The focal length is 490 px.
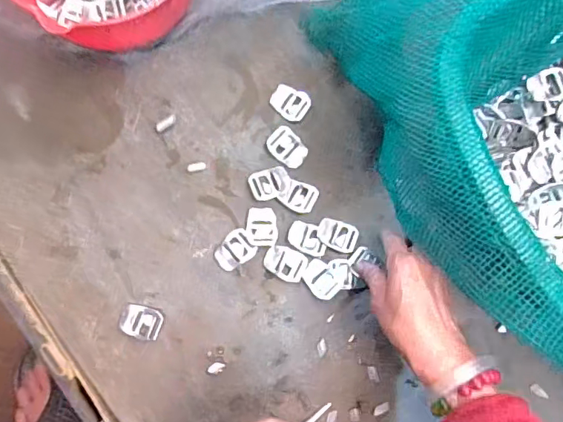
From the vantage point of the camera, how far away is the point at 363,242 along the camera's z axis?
1.567ft

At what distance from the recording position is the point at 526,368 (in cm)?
47.0

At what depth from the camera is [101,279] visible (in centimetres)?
46.6

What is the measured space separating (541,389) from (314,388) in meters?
0.226

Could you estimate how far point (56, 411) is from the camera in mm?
539

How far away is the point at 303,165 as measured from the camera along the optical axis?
19.38 inches

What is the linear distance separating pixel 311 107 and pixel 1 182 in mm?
305

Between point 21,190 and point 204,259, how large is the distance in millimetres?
183

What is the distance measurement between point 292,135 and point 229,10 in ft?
0.433

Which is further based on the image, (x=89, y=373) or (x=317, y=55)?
(x=317, y=55)

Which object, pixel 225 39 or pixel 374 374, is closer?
pixel 374 374

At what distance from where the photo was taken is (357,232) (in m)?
0.478

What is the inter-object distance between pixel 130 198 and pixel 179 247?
0.221 feet

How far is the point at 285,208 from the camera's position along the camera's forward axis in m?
0.481

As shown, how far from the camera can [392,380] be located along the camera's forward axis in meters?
0.463

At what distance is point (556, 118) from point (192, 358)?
39.5 cm

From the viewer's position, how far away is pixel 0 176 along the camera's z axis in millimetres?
484

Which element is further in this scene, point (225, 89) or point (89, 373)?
point (225, 89)

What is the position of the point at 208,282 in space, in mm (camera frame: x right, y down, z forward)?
(-69, 68, 468)

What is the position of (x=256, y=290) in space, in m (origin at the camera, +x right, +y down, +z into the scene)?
(-0.024, 0.076, 0.470)

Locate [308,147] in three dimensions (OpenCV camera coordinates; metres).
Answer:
(0.027, -0.063, 0.495)
